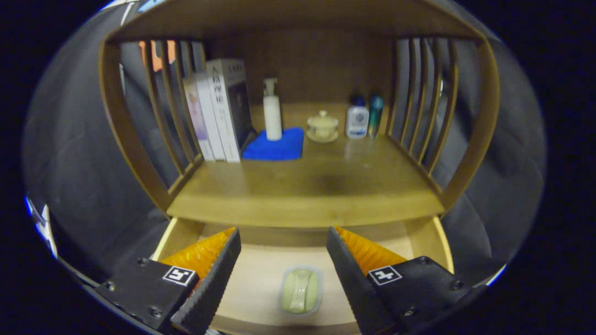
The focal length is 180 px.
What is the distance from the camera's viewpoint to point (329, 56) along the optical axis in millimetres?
368

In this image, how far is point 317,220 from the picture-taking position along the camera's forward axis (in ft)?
0.83

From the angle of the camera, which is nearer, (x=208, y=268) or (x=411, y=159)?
(x=208, y=268)

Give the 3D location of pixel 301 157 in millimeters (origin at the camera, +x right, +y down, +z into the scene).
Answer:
(9, -26, 410)

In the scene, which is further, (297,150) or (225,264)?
(297,150)

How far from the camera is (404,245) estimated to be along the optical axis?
0.30 metres

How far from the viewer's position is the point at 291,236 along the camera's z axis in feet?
1.17

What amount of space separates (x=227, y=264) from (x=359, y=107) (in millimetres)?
472

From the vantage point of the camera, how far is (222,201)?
0.29 m

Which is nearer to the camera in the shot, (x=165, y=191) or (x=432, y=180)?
(x=165, y=191)

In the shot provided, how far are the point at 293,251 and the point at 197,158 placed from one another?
0.33 metres

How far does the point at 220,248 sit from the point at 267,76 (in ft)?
1.51

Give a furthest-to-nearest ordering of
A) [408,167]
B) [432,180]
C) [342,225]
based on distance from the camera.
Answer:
[408,167]
[432,180]
[342,225]

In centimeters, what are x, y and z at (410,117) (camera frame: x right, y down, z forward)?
(28.5, -14.0, 36.2)

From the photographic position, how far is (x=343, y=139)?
48.3 cm

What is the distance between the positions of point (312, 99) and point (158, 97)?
0.38 m

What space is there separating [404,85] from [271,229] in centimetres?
48.6

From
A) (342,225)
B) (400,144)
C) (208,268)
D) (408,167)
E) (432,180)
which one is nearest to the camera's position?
(208,268)

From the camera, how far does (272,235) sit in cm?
35.9

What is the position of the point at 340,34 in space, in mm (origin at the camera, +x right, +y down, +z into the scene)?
(121, -394, 318)

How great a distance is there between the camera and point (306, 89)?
1.427ft

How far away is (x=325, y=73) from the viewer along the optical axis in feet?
1.31

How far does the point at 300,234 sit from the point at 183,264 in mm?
313
